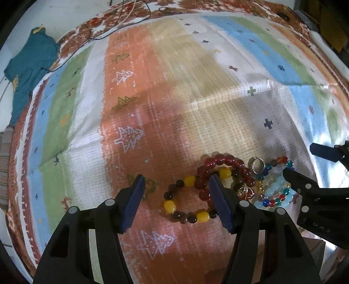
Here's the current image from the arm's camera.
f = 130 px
In this photo, of pixel (240, 53) and pixel (227, 137), the one closer to the camera is pixel (227, 137).
In the depth comparison of pixel (131, 236) and pixel (151, 104), the closer one is pixel (131, 236).
Of pixel (210, 170) and the striped cloth at (165, 104), nearest the camera position is pixel (210, 170).
The z-distance from the camera to pixel (93, 161) is 16.0 cm.
Pixel (163, 144) lies at roughly 16.4 cm from the camera.
